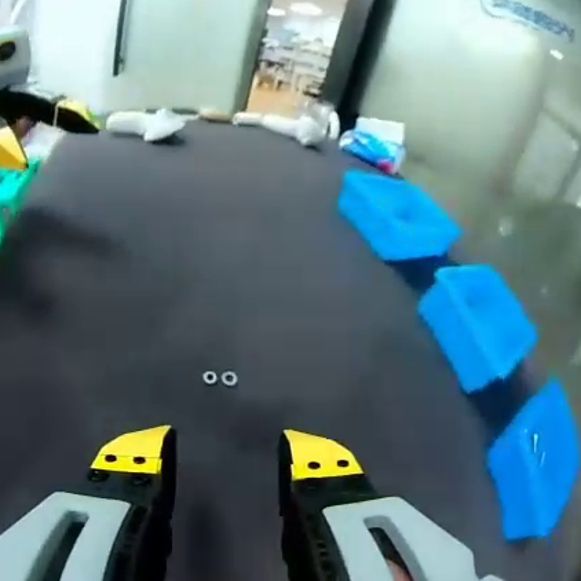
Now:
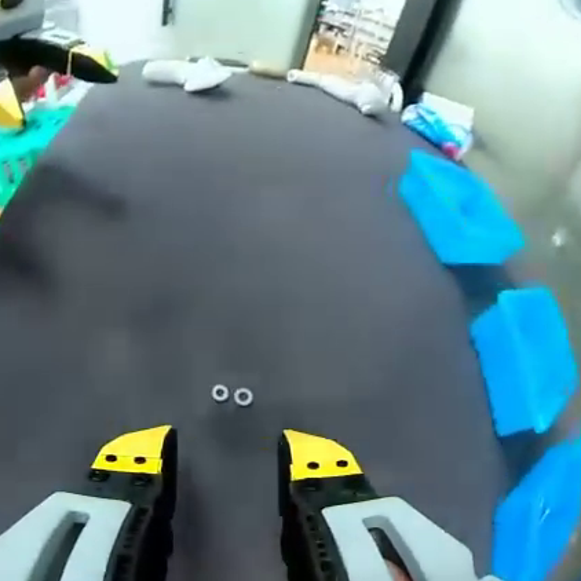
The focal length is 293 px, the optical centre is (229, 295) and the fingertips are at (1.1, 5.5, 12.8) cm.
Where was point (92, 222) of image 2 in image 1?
[81, 257]
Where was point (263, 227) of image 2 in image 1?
[227, 251]
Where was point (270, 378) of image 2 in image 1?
[252, 376]
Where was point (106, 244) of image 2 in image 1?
[96, 275]
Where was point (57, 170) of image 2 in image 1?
[41, 214]
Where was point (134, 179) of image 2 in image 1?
[114, 219]
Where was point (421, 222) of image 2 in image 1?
[362, 230]
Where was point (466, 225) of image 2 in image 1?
[403, 226]
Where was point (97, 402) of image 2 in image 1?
[97, 413]
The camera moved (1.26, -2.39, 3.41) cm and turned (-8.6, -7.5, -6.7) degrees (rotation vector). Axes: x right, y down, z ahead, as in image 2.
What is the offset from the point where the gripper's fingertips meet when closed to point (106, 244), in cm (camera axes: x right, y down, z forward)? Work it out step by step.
Match in image 1: (96, 275)
Lens distortion: small
With the camera's turn undone = (96, 275) rotated by (8.6, 7.5, 6.7) degrees = (143, 219)
Shift in x = 143 - 106 = 37 px
Pixels from centre = 143 - 229 = -86 px
Depth = (focal length * move right - pixels from centre * move ahead) / shift = (293 * 1.26 - (-86) * 3.41) / 37 = (369.18 - (-293.26)) / 37 = 662.44 / 37 = 17.9 cm
Right of the camera: about -8.1 cm
Down from the camera: about -3.4 cm
Offset = (right, down, depth) - fingertips = (-8.1, -3.4, 17.9) - (1.1, 5.5, 12.8) = (-9.2, -8.9, 5.1) cm
Would the fingertips close on that exact spot? no
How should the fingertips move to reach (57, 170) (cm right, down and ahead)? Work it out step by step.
Match in image 1: (41, 214)
Lens distortion: large, but it mostly cancels out here
With the camera's turn undone = (41, 214) rotated by (8.6, 7.5, 6.7) degrees = (95, 153)
Shift in x = 95 - 57 = 38 px
Pixels from centre = 95 - 229 = -134 px
Depth = (focal length * move right - pixels from centre * move ahead) / shift = (293 * 1.26 - (-134) * 3.41) / 38 = (369.18 - (-456.94)) / 38 = 826.12 / 38 = 21.7 cm
Right of the camera: about -15.8 cm
Down from the camera: about -11.5 cm
Offset = (right, down, depth) - fingertips = (-15.8, -11.5, 21.7) - (1.1, 5.5, 12.8) = (-16.9, -17.0, 8.9) cm
Would the fingertips close on that exact spot? no
